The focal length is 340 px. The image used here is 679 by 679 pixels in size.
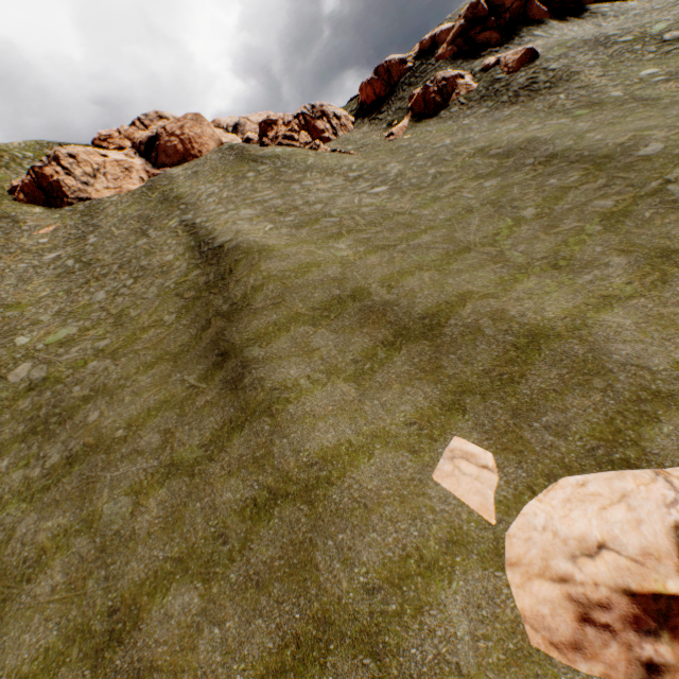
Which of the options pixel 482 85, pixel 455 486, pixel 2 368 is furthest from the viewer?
pixel 482 85

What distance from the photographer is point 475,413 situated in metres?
9.80

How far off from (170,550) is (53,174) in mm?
47691

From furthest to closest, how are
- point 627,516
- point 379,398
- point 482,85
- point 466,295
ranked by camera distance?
point 482,85
point 466,295
point 379,398
point 627,516

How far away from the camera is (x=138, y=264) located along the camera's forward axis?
24047 millimetres

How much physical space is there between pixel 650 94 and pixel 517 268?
19931 millimetres

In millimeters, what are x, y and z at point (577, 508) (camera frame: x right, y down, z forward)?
(5012, 3561, 7145)

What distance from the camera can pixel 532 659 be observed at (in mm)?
5863

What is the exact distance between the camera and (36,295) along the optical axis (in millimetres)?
24188

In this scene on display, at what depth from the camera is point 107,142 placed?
58125 mm

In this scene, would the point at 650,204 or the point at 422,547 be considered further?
the point at 650,204

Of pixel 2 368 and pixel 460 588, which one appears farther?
pixel 2 368

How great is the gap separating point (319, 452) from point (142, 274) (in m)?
19.9

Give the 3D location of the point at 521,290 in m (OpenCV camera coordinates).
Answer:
(6.80, -1.84, 12.68)

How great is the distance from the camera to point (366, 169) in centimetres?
2919

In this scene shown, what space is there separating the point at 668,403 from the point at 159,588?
13.3 metres

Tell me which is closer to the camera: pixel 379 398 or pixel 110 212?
pixel 379 398

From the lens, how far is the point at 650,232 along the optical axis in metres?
12.8

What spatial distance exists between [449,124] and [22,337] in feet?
123

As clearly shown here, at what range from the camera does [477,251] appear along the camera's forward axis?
15.6 m

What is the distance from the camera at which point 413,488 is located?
332 inches

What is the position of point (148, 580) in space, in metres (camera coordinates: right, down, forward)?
(-4.93, 6.22, 8.74)

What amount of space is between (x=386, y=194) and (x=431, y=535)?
22482 mm
